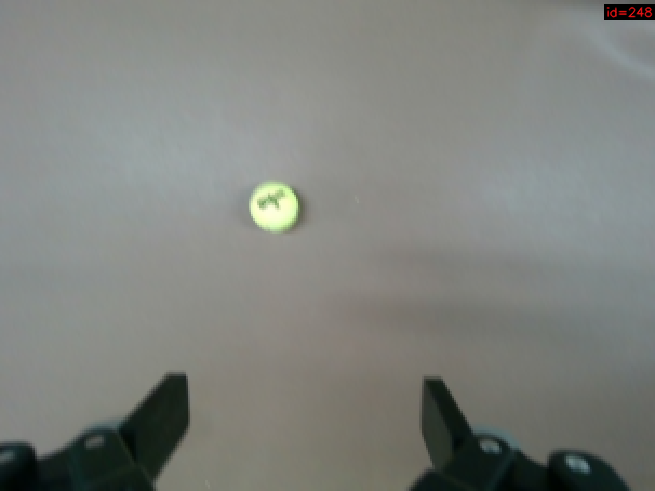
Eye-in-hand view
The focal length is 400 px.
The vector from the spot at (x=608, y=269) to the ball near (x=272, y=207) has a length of 54 centimetres.
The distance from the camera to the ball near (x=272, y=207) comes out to 55 centimetres.
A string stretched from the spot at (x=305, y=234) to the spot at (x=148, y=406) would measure 50 centimetres.
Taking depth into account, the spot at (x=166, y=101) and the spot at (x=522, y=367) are 70 centimetres apart.
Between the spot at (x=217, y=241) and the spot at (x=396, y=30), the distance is 42 centimetres.
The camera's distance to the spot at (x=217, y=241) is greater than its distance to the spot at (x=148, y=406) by 49 centimetres.
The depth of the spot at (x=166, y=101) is 59 centimetres.
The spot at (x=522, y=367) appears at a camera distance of 64 centimetres.
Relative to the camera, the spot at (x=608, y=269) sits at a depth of 63 centimetres.
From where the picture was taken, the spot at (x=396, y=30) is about 58 centimetres away.
